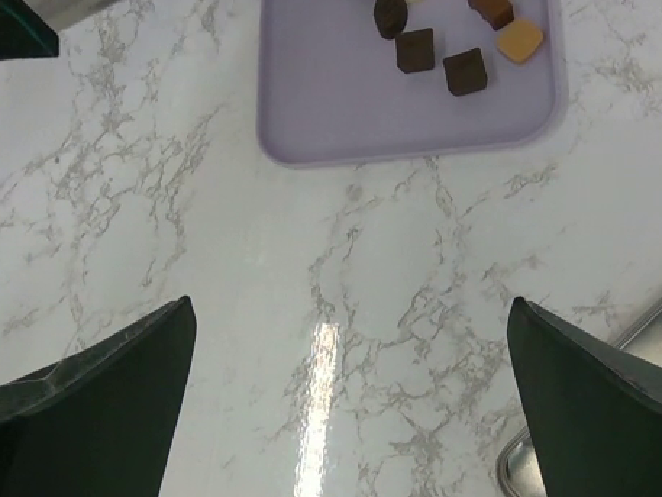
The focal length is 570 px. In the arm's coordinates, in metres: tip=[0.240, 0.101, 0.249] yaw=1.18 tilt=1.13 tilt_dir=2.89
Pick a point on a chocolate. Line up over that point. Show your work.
Chocolate: pixel (391, 10)
Where the gripper would land: (458, 352)
Gap right in the picture ≈ -0.033 m
Gap up in the picture ≈ 0.248 m
Picture right, in the arm's axes = (cos(yaw), sin(yaw)) = (cos(1.18), sin(1.18)) = (0.381, 0.925)
Picture up, in the arm's axes = (-sin(yaw), cos(yaw)) = (-0.925, 0.381)
Move = gap right * picture right + gap up * picture up = -0.033 * (0.381, 0.925) + 0.248 * (-0.925, 0.381) = (-0.242, 0.064) m
Goal = tip + move = (0.240, 0.101) + (-0.242, 0.064) = (-0.002, 0.165) m
Length of the move = sqrt((-0.242)^2 + 0.064^2) = 0.250 m
Lined up to begin with (within 0.02 m)? 0.250 >= 0.02, so no
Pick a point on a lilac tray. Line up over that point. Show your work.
Lilac tray: pixel (336, 100)
Where the gripper would land: (458, 352)
Gap right in the picture ≈ -0.081 m
Gap up in the picture ≈ 0.189 m
Picture right, in the arm's axes = (cos(yaw), sin(yaw)) = (cos(1.18), sin(1.18)) = (0.381, 0.925)
Picture up, in the arm's axes = (-sin(yaw), cos(yaw)) = (-0.925, 0.381)
Move = gap right * picture right + gap up * picture up = -0.081 * (0.381, 0.925) + 0.189 * (-0.925, 0.381) = (-0.206, -0.003) m
Goal = tip + move = (0.240, 0.101) + (-0.206, -0.003) = (0.034, 0.098) m
Length of the move = sqrt((-0.206)^2 + (-0.003)^2) = 0.206 m
Lined up to begin with (within 0.02 m)? 0.206 >= 0.02, so no
